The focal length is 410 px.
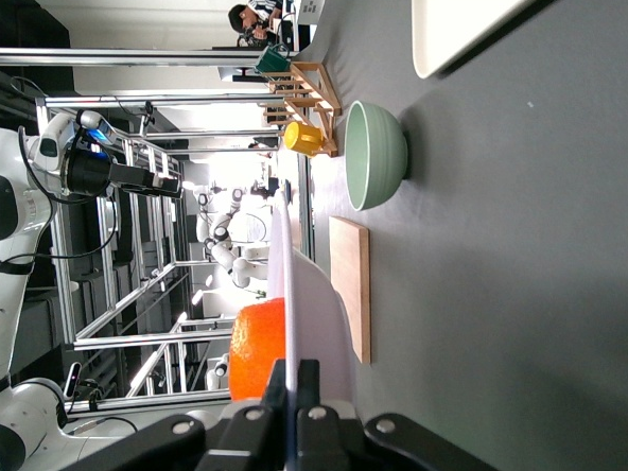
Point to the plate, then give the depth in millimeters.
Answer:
(310, 308), 180 millimeters

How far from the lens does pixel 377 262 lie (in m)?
0.648

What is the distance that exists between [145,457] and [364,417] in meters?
0.762

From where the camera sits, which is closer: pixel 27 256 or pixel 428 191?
pixel 428 191

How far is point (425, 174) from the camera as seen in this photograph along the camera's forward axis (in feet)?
1.447

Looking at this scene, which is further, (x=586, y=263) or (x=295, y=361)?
(x=586, y=263)

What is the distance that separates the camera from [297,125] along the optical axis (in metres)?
0.952

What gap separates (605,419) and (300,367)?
0.581 feet

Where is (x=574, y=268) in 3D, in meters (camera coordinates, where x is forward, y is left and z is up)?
(0.230, -0.148, -0.019)

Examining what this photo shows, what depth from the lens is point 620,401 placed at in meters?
0.203

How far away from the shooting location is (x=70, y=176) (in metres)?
0.659

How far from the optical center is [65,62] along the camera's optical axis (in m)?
1.285

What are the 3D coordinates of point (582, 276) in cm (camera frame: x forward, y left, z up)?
(22.4, -14.9, -2.3)

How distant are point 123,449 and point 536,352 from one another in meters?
0.256

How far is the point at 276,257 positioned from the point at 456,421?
0.790 ft

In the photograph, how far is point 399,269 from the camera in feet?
1.771

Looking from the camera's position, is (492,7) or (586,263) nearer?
(586,263)

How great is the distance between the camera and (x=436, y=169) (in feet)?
1.353
